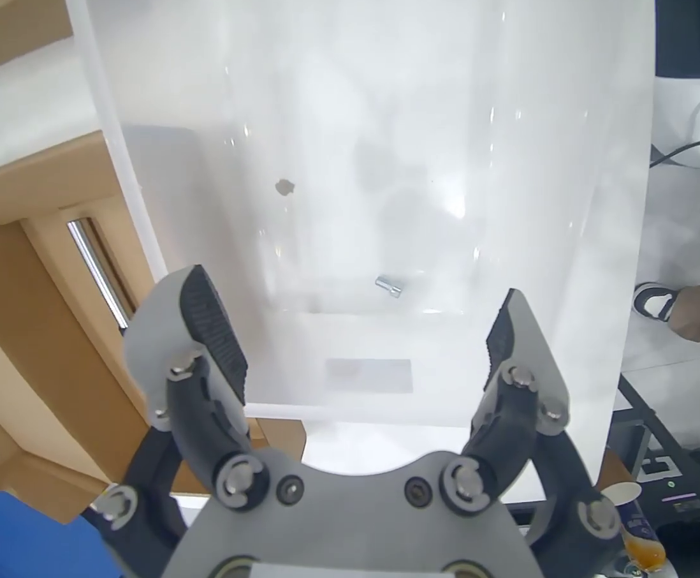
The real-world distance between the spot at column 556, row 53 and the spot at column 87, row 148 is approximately 31 centimetres.
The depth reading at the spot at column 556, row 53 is 16 centimetres.
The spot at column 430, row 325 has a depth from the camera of 25 centimetres.
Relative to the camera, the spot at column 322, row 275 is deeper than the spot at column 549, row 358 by 15 centimetres.
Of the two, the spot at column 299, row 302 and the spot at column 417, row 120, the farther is the spot at column 299, row 302.
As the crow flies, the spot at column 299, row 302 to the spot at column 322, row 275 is 3 centimetres.
